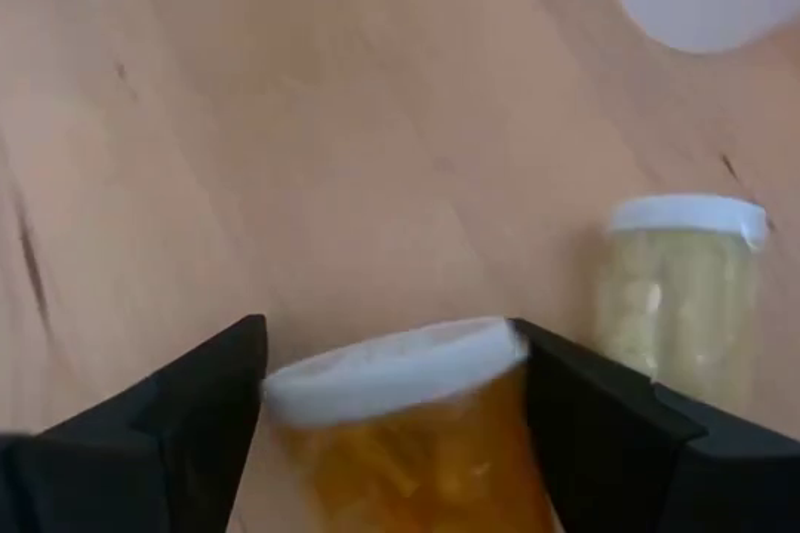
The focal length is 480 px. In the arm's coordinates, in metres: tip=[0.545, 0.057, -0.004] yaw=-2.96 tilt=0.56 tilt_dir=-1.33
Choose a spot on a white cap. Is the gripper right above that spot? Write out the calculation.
White cap: pixel (397, 373)
Spot straight below the gripper: (381, 347)
Error right in the picture ≈ 0.002 m
Error up in the picture ≈ -0.005 m
Picture right, in the arm's axes = (cos(yaw), sin(yaw)) = (cos(-2.96), sin(-2.96)) = (-0.984, -0.181)
Picture up, in the arm's axes = (-sin(yaw), cos(yaw)) = (0.181, -0.984)
Move = error right × picture right + error up × picture up = 0.002 × (-0.984, -0.181) + (-0.005) × (0.181, -0.984) = (-0.003, 0.005) m
Target = tip + move = (0.545, 0.057) + (-0.003, 0.005) = (0.542, 0.062) m
Distance to move = √((-0.003)² + 0.005²) = 0.006 m
Lined up (within 0.02 m)? 0.006 < 0.02, so yes
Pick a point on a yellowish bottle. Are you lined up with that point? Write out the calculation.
Yellowish bottle: pixel (683, 296)
Spot straight below the gripper: (381, 347)
Error right in the picture ≈ 0.057 m
Error up in the picture ≈ 0.009 m
Picture right, in the arm's axes = (cos(yaw), sin(yaw)) = (cos(-2.96), sin(-2.96)) = (-0.984, -0.181)
Picture up, in the arm's axes = (-sin(yaw), cos(yaw)) = (0.181, -0.984)
Move = error right × picture right + error up × picture up = 0.057 × (-0.984, -0.181) + 0.009 × (0.181, -0.984) = (-0.054, -0.019) m
Target = tip + move = (0.545, 0.057) + (-0.054, -0.019) = (0.491, 0.038) m
Distance to move = √((-0.054)² + (-0.019)²) = 0.057 m
Lined up (within 0.02 m)? 0.057 ≥ 0.02, so no
